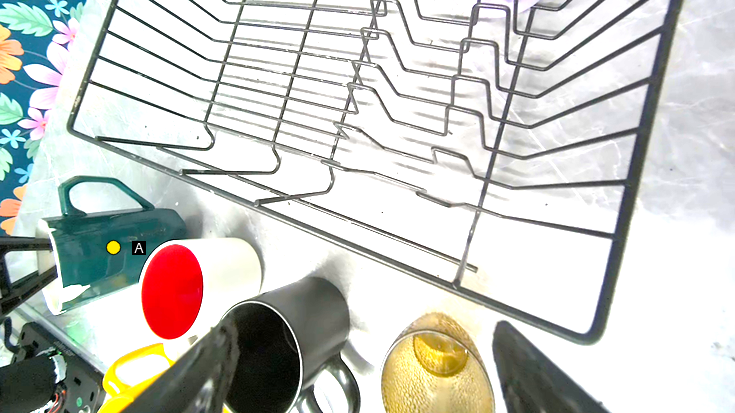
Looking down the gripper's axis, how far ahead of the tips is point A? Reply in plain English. Roughly 154 mm.
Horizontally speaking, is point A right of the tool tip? no
